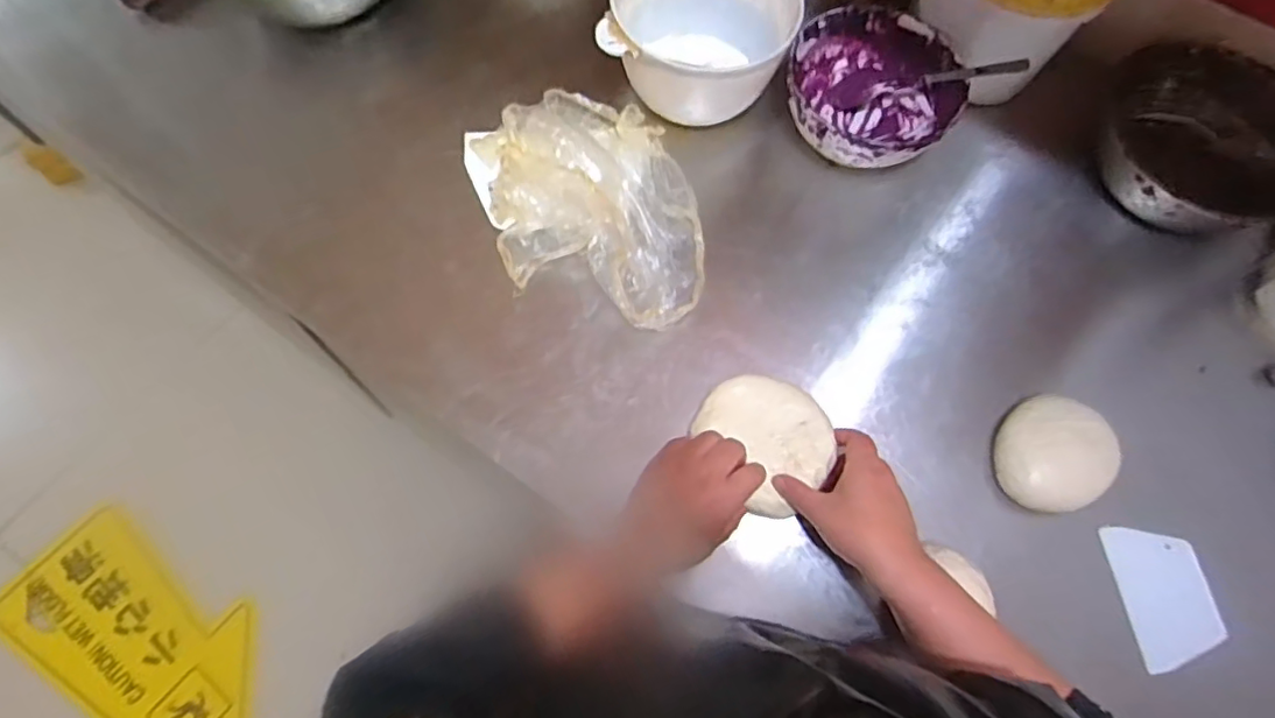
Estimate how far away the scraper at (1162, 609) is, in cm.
59.1
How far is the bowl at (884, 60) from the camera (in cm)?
72.4
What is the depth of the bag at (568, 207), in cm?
68.0
